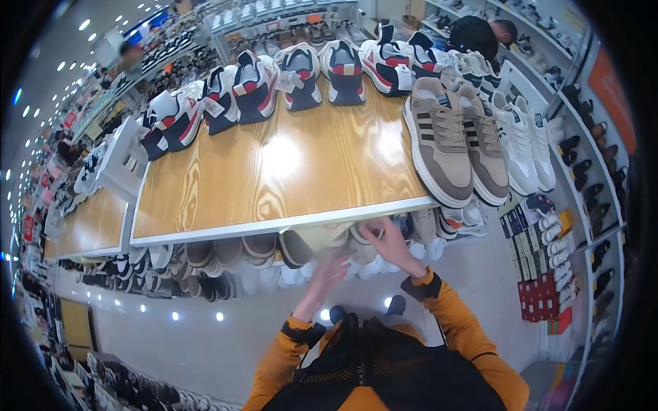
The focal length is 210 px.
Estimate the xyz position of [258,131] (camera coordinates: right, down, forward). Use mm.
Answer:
(-146, -166, 456)

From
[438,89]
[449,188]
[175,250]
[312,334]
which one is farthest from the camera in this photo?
[175,250]

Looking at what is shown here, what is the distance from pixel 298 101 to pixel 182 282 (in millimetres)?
1232

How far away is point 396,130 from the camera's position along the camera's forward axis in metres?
0.42

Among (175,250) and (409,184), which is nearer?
(409,184)

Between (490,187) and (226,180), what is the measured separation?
52.9cm

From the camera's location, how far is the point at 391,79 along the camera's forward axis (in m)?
0.42

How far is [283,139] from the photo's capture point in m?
0.44

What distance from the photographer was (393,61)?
15.02 inches

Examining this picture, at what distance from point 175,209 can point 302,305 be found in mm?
360

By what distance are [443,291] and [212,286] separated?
3.733 feet

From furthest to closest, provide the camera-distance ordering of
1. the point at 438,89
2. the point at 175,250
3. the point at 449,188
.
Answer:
the point at 175,250
the point at 438,89
the point at 449,188

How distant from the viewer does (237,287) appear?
1.09m

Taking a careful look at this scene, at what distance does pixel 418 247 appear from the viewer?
38.61 inches

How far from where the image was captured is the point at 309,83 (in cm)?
43.5

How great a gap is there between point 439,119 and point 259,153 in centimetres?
36.3

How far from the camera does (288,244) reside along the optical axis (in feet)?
2.05

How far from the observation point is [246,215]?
373mm

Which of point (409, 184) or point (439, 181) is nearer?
point (439, 181)

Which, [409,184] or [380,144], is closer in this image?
[409,184]

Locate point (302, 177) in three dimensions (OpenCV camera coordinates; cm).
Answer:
(-3.5, -4.9, 39.6)

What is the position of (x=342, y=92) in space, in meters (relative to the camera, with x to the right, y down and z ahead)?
(0.047, -0.250, 0.428)

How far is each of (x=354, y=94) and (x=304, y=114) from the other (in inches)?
4.92
